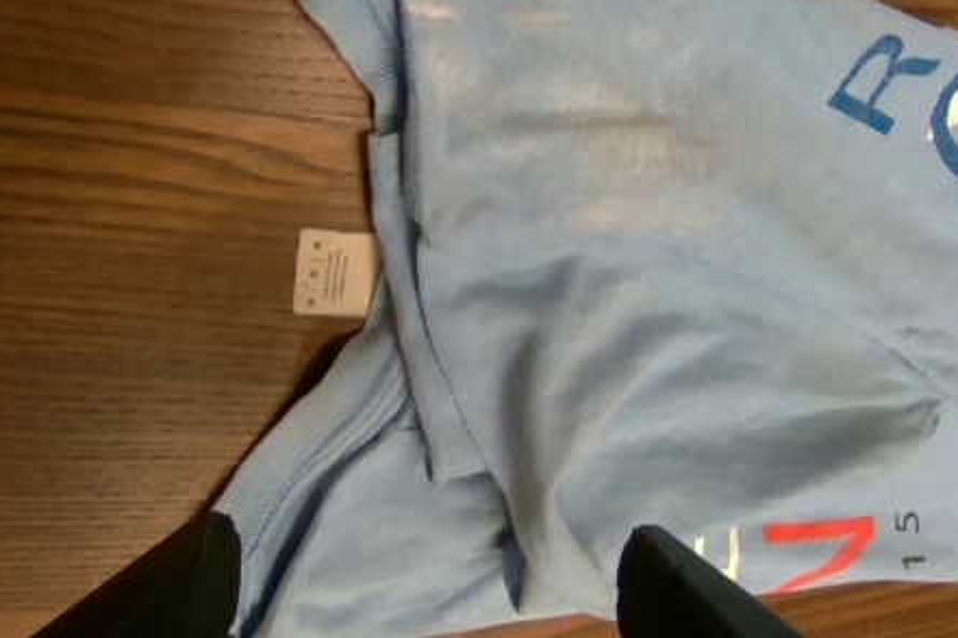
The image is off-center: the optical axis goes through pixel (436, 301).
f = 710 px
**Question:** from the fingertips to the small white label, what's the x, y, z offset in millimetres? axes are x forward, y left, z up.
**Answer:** (111, 28, 47)

